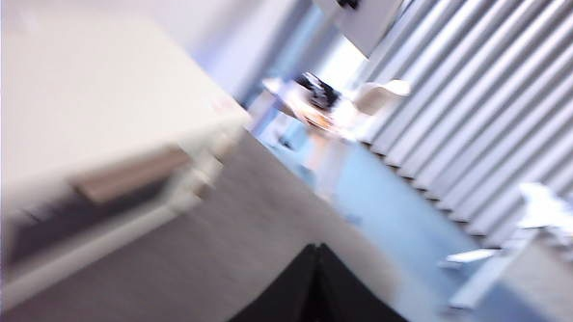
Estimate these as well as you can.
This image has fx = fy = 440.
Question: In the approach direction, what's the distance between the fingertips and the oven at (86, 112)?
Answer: 0.301 m

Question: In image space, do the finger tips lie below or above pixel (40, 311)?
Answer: above

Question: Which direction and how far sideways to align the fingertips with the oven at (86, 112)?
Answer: 0.216 m left

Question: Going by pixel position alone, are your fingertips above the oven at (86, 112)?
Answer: no

